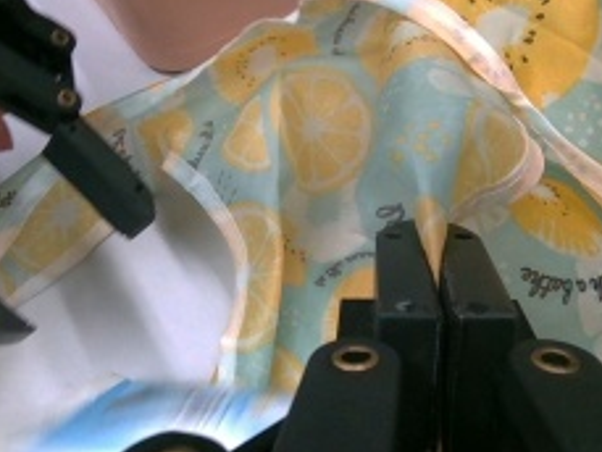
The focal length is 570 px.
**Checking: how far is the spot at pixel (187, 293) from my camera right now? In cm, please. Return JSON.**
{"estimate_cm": 22.3}

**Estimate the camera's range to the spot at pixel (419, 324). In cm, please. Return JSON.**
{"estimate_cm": 7.6}

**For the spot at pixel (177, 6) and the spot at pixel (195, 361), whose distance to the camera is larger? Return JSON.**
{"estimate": "spot at pixel (177, 6)"}

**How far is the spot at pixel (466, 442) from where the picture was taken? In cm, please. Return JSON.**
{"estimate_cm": 7.7}

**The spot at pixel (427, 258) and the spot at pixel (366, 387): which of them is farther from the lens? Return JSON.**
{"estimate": "spot at pixel (427, 258)"}

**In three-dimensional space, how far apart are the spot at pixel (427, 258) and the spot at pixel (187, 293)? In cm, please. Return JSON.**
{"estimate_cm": 14.6}

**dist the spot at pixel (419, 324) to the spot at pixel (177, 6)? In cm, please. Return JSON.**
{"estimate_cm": 25.3}

